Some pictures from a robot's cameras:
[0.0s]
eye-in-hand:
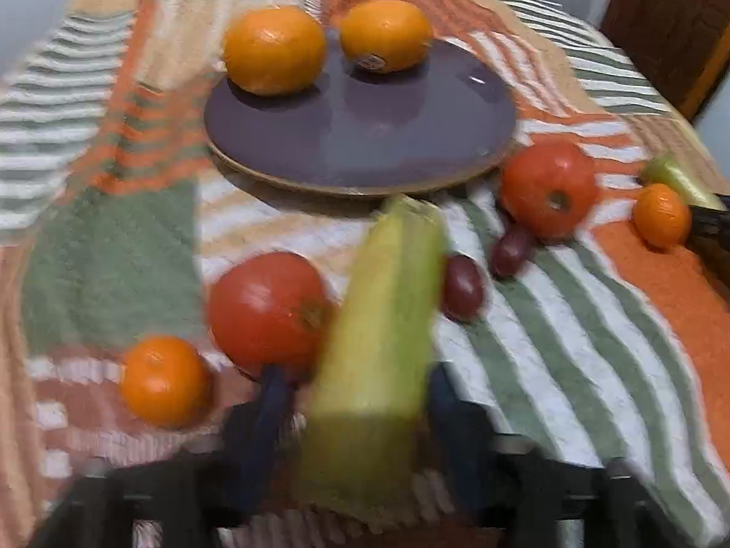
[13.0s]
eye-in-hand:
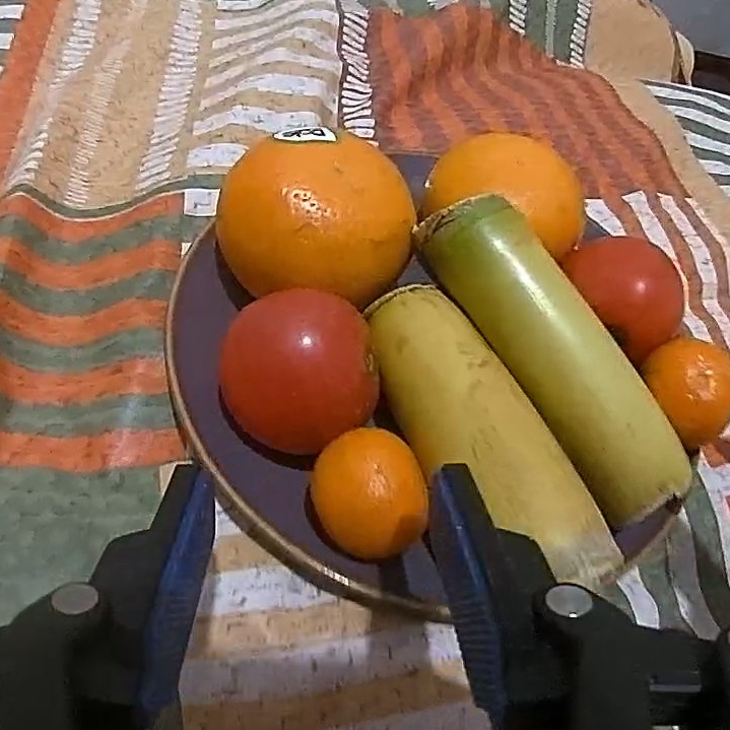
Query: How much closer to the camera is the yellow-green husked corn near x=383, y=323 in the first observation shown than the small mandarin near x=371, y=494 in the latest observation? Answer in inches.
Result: 1.7 inches
